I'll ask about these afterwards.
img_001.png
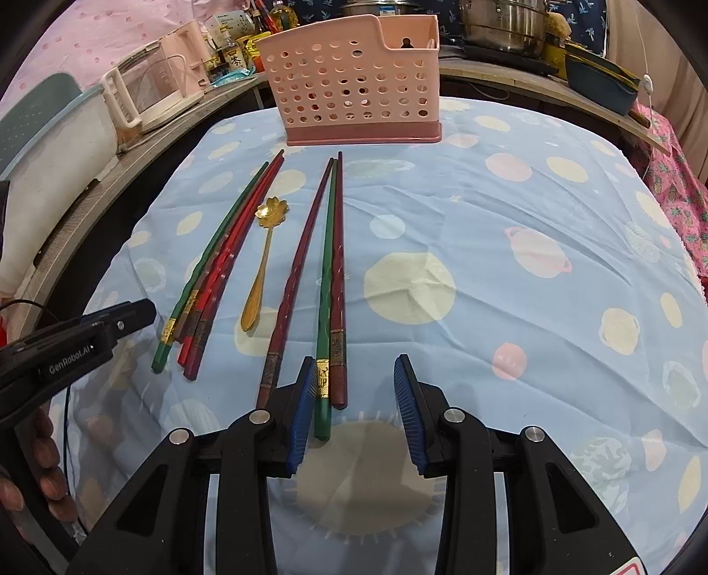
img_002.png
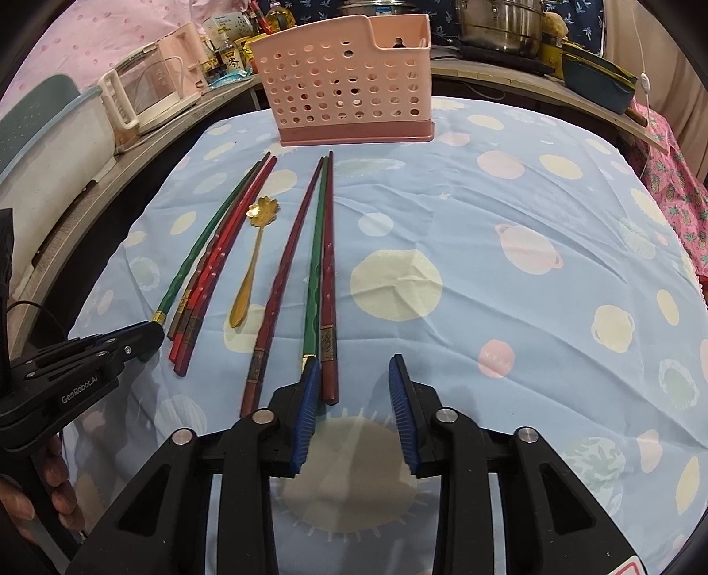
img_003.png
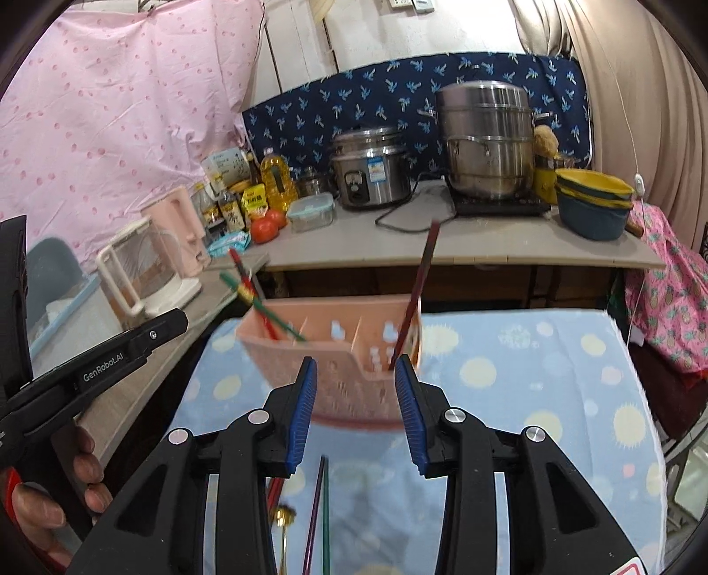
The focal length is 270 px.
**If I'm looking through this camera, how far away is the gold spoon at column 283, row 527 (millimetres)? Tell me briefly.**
207mm.

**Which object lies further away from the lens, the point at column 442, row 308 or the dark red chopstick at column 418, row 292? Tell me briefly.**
The point at column 442, row 308 is further.

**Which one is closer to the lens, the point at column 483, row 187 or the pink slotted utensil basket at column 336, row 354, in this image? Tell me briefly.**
The pink slotted utensil basket at column 336, row 354 sits closer.

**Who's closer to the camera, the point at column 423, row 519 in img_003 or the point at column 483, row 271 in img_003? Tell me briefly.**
That's the point at column 423, row 519 in img_003.

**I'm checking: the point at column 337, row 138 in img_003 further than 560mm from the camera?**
Yep.

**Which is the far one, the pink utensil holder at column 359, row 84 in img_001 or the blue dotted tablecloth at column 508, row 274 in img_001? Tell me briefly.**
The pink utensil holder is the more distant one.

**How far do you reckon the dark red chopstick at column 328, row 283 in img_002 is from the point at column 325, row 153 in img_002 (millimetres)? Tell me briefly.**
That's roughly 177mm.

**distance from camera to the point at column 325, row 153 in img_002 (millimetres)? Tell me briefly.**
260mm, roughly.

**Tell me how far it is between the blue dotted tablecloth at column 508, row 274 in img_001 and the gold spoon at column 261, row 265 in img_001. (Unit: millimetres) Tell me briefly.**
Straight line: 162mm.

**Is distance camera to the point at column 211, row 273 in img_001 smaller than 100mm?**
Nope.

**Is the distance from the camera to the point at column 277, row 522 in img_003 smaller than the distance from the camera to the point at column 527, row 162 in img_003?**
Yep.

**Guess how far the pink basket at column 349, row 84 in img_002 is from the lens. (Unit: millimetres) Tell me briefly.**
Somewhere near 210mm.

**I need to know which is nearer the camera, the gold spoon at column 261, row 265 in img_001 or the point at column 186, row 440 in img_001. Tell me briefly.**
The point at column 186, row 440 in img_001 is closer to the camera.

